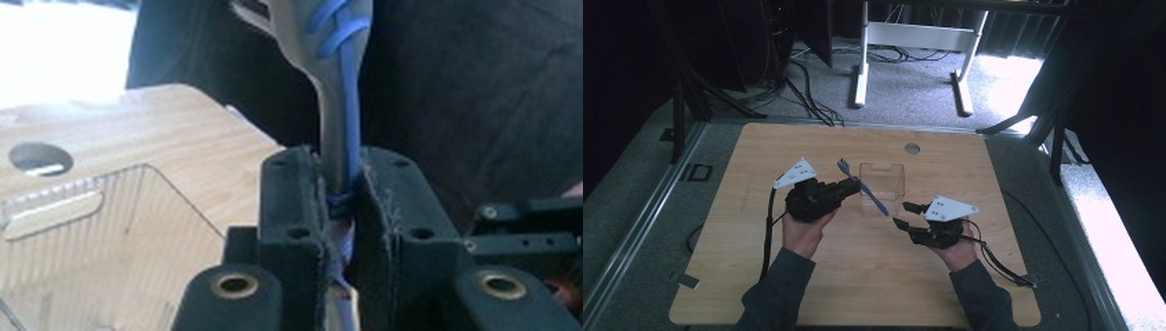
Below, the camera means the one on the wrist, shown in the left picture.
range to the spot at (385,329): 82 mm
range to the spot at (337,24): 88 mm
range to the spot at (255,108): 1612 mm
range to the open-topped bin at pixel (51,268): 281 mm
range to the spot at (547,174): 1244 mm
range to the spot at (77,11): 2513 mm
